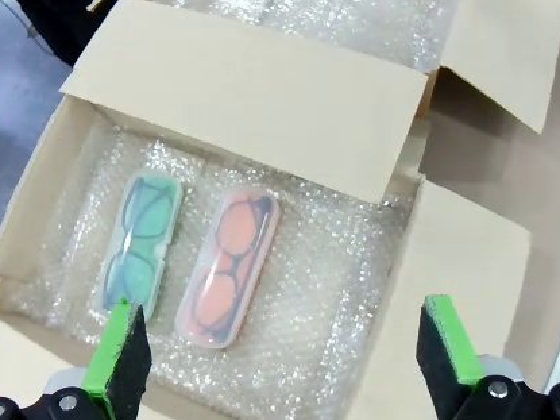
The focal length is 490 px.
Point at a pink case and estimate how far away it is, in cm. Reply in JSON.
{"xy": [228, 266], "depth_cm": 49.0}
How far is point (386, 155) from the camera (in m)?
0.418
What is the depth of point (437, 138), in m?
0.488
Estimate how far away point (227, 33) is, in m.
0.470
